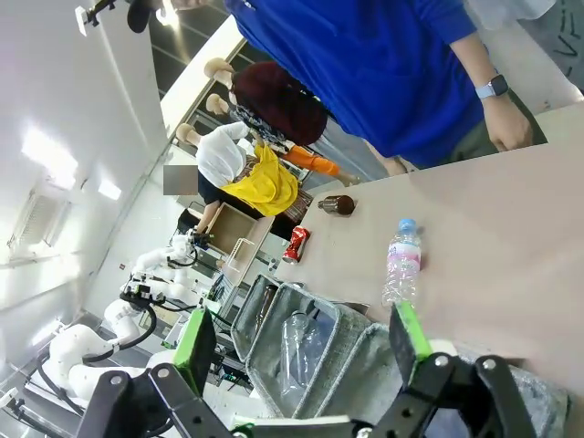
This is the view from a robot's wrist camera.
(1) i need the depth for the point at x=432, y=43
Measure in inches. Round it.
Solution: 19 inches
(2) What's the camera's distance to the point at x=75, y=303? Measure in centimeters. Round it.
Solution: 445 centimeters
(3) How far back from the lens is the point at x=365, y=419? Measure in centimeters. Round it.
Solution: 41 centimeters
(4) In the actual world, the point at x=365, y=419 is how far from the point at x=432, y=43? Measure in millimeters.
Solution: 626 millimeters
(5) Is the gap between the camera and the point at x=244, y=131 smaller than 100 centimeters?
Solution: No
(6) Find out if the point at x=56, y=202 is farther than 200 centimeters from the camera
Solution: Yes
